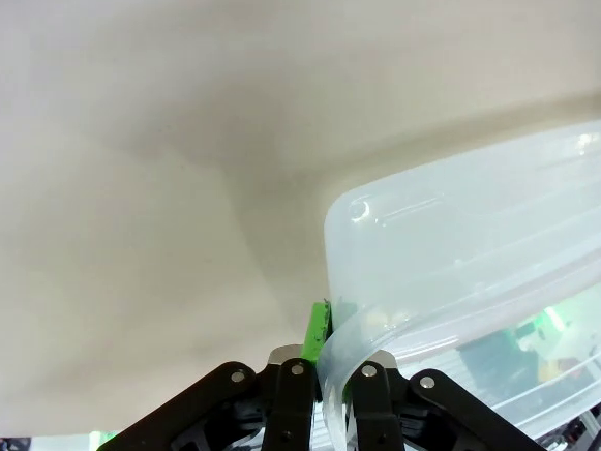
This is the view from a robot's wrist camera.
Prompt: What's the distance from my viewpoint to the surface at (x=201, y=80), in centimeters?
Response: The surface at (x=201, y=80) sits about 15 centimeters away.

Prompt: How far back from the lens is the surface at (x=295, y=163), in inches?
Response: Close to 7 inches.

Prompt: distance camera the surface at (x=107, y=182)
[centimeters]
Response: It's roughly 17 centimeters from the lens.

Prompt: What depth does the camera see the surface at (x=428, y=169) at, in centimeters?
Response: Somewhere near 19 centimeters.

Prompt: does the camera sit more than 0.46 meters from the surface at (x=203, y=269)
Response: no

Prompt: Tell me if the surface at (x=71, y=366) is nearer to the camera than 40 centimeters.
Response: yes

